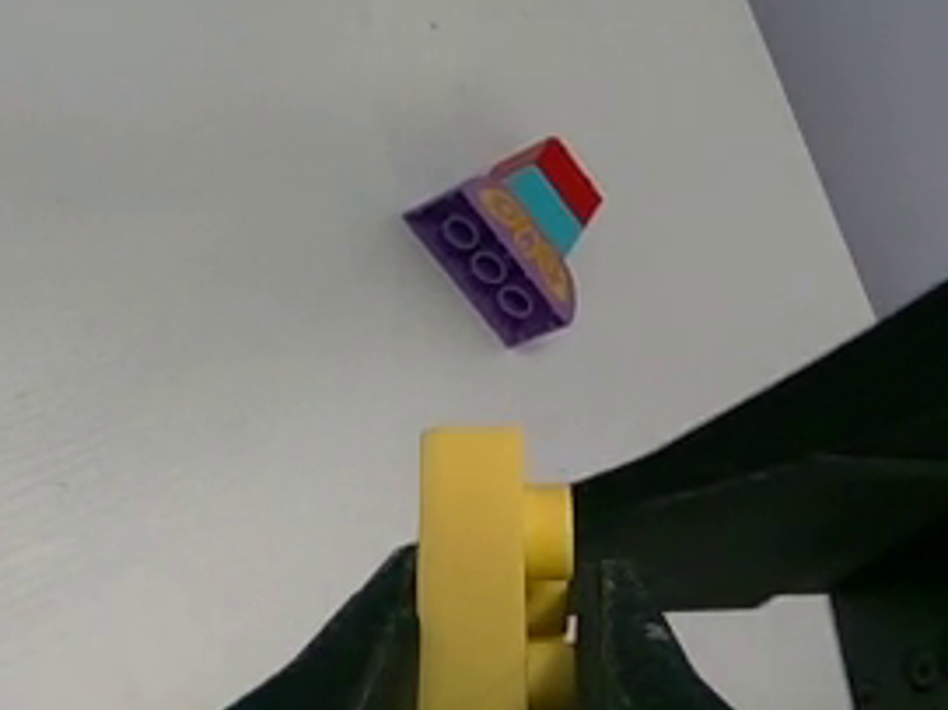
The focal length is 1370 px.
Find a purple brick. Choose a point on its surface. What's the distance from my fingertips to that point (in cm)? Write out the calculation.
Where the fingertips would meet: pixel (495, 590), depth ~ 14.9 cm
Purple brick: pixel (484, 239), depth ~ 47.7 cm
Forward = object depth - fingertip depth = 47.7 - 14.9 = 32.8 cm
Right of the fingertips ~ -1.6 cm
Down from the fingertips ~ -8.5 cm
Distance = sqrt(forward**2 + right**2 + down**2) = sqrt(32.8**2 + (-1.6)**2 + (-8.5)**2) = 33.9 cm
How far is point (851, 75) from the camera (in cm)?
72.1
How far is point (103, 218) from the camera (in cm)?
39.0
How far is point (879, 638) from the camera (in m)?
0.21
